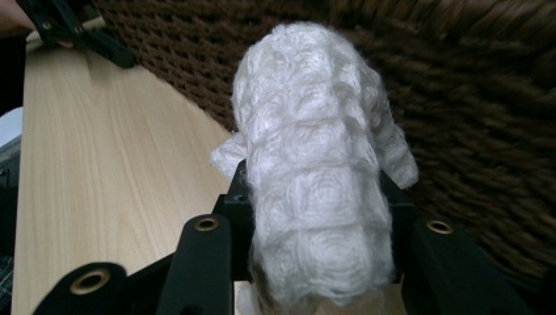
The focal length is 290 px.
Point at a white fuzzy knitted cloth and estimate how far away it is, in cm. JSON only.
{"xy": [317, 139], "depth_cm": 6.5}
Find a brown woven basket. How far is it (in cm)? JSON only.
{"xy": [460, 54], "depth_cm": 6.8}
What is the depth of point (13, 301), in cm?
16.6
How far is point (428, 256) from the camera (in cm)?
6.0
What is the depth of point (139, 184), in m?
0.20
